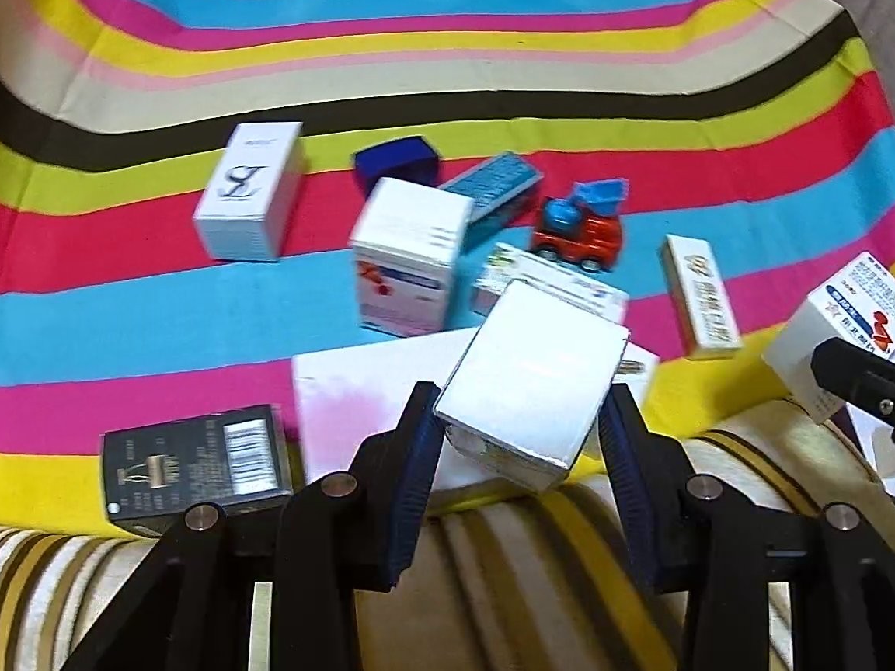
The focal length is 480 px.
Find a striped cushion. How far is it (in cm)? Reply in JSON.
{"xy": [512, 610], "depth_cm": 12.1}
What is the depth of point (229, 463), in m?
0.140
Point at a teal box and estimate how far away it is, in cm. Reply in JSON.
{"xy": [500, 186], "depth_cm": 26.6}
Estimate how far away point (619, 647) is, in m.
0.107
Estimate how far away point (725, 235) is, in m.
0.323
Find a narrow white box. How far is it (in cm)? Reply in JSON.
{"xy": [702, 307], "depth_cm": 25.6}
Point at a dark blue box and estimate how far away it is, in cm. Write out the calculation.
Position in the image: (397, 161)
Edge pixels: (354, 174), (439, 159)
Apparent span = sqrt((439 - 354)^2 + (174 - 159)^2) = 86 px
Actual span ≈ 5.1 cm
Depth = focal length * actual span / apparent span = 480 * 5.1 / 86 = 28.5 cm
